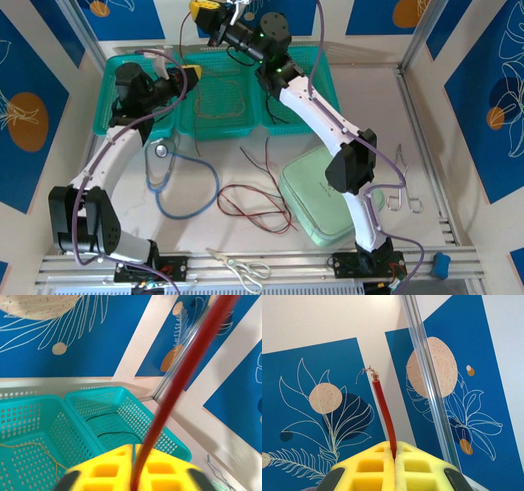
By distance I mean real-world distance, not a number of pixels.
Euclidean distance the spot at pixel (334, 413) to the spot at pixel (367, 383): 152 millimetres
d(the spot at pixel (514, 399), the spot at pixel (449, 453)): 359 millimetres
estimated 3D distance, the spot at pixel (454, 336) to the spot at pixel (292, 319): 511 millimetres
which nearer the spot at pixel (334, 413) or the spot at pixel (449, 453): the spot at pixel (334, 413)
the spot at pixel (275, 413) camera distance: 489 millimetres
